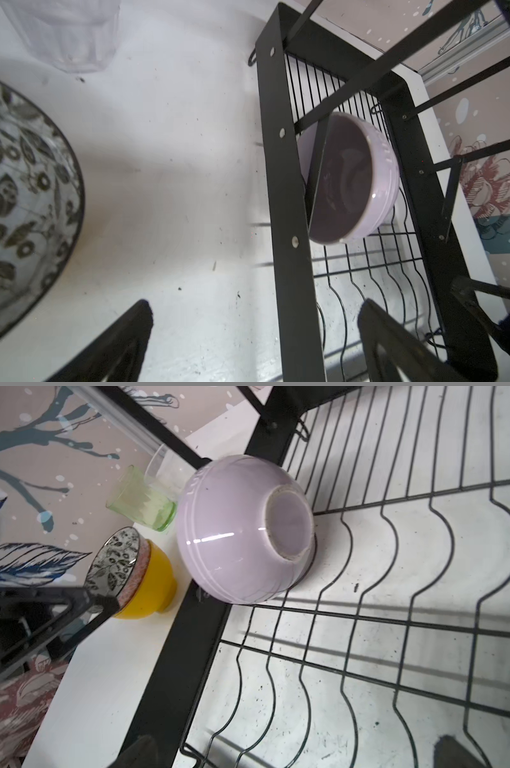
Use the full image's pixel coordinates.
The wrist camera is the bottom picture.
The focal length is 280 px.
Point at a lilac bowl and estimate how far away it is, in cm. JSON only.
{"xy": [240, 531], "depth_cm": 18.4}
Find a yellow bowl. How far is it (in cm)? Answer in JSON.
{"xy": [154, 587], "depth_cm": 37.0}
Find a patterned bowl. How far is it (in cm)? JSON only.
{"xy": [115, 561], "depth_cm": 41.6}
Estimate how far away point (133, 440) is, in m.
0.73
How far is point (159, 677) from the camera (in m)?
0.24
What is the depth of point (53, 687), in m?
0.60
